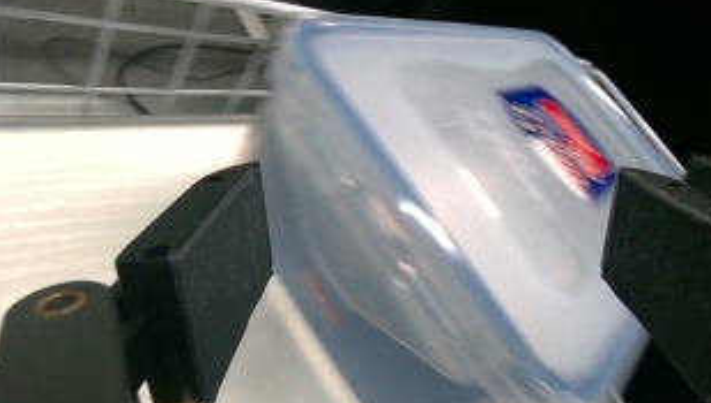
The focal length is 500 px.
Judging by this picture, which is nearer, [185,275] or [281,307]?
[185,275]

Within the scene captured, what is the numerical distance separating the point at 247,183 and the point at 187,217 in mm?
18

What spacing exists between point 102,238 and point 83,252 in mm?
15

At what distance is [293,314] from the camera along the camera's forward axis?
15.36 inches

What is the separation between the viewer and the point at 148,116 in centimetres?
44.1

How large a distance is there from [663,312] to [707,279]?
0.044 ft

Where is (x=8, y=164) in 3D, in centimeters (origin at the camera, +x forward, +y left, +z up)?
(35.4, 22.9, 2.4)

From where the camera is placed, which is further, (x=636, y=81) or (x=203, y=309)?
(x=636, y=81)

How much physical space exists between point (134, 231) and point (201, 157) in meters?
0.097

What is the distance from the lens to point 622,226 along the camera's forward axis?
0.100 m

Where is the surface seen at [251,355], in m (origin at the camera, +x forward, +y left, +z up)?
(0.354, 0.071, -0.107)

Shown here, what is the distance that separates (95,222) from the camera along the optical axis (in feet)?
1.179

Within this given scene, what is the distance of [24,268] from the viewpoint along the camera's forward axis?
319 millimetres

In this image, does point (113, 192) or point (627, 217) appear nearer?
point (627, 217)

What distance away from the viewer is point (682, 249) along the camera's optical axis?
82mm

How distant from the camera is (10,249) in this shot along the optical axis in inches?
12.66

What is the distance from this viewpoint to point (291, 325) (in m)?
0.382

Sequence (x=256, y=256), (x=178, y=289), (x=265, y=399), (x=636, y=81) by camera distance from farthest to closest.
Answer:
1. (x=636, y=81)
2. (x=265, y=399)
3. (x=256, y=256)
4. (x=178, y=289)

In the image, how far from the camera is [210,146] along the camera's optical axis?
45.6 cm

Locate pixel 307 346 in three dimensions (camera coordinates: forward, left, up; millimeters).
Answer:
(379, 35, -109)

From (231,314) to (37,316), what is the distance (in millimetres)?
30

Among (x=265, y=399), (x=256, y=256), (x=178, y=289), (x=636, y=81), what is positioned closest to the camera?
(x=178, y=289)

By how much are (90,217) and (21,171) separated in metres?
0.052
